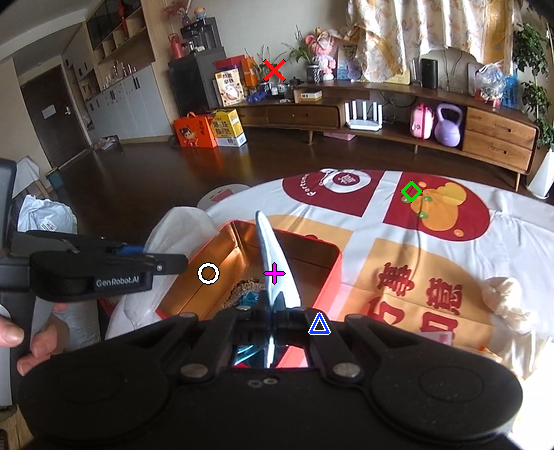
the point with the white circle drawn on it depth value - 37.9 centimeters
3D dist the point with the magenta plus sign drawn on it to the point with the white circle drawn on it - 26.8 centimeters
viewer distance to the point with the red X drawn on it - 188.8 centimeters
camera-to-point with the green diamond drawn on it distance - 46.9 centimeters
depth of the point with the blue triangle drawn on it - 8.4 centimeters
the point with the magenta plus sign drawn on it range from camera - 13.1 centimeters
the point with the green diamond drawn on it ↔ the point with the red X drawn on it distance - 196.0 centimeters
